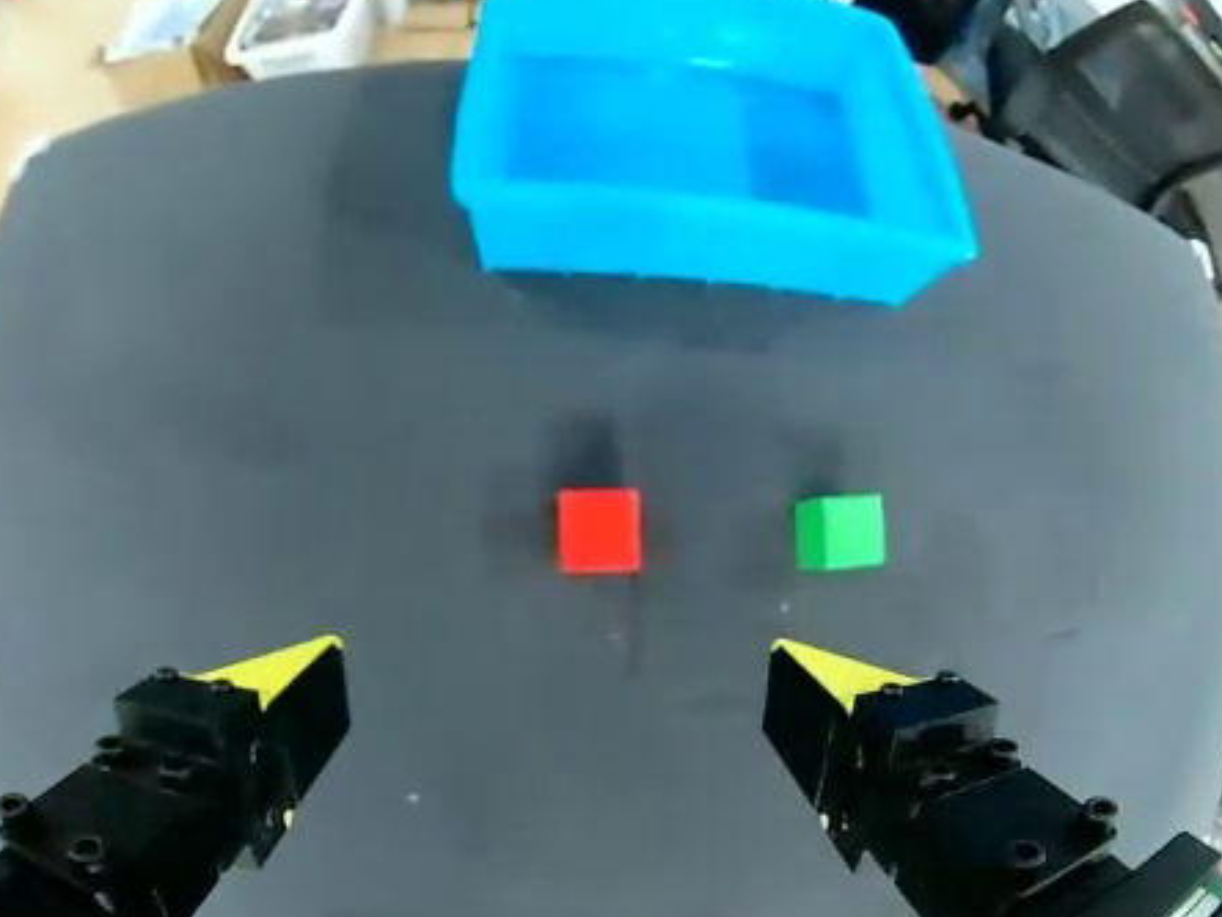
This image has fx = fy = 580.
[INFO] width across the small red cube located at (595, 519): 1.2in
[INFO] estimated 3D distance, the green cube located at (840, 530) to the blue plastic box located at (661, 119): 9.2in
